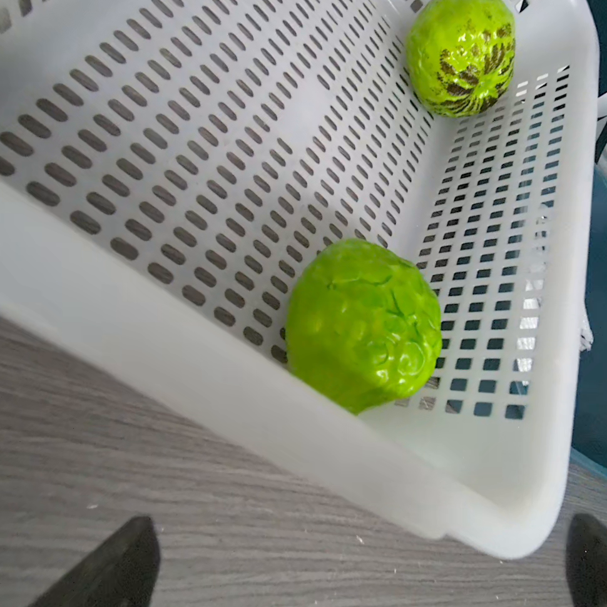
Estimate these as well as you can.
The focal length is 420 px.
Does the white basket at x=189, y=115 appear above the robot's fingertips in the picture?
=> Yes
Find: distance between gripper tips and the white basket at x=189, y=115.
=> Roughly 188 millimetres
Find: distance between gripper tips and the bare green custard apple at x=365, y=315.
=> Roughly 83 millimetres
